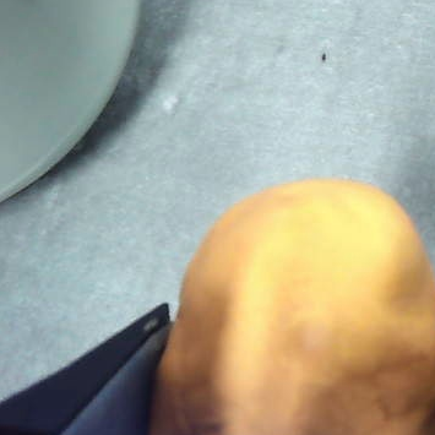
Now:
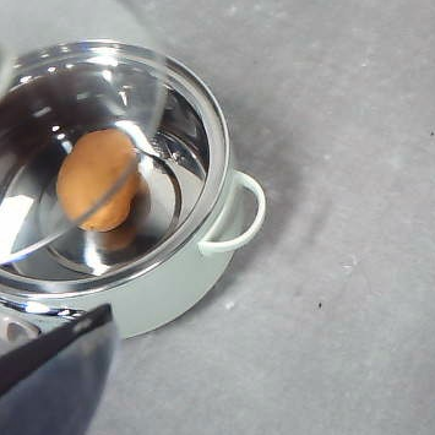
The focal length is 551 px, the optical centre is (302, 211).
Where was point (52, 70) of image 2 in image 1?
out of view
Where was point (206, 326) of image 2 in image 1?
[141, 147]
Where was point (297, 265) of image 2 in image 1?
[266, 0]
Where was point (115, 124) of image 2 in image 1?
out of view
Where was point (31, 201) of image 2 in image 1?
out of view
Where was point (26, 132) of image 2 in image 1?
out of view
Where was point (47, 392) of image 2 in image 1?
on the gripper
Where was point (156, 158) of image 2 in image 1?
out of view
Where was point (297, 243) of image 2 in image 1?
out of view
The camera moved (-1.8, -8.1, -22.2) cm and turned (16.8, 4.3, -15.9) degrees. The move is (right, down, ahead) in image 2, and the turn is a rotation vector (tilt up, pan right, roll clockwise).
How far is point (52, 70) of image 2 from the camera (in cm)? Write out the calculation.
Same point in image 1: out of view, so can't triangulate
Depth by eye: about 47.1 cm
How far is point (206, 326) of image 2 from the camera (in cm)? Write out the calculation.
Same point in image 1: (141, 147)
Lens distortion: small
Corrected for the turn = (141, 147) rotated by (-16.8, -4.3, 15.9) degrees = (98, 259)
Shift in x = 98 - 206 = -108 px
Pixels from centre = 98 - 302 = -204 px
Depth = (focal length * move right - pixels from centre * move ahead) / shift = (551 * (-1.8) - (-204) * (-22.2)) / (-108) = (-991.8 - 4528.8) / (-108) = -5520.6 / (-108) = 51.1 cm
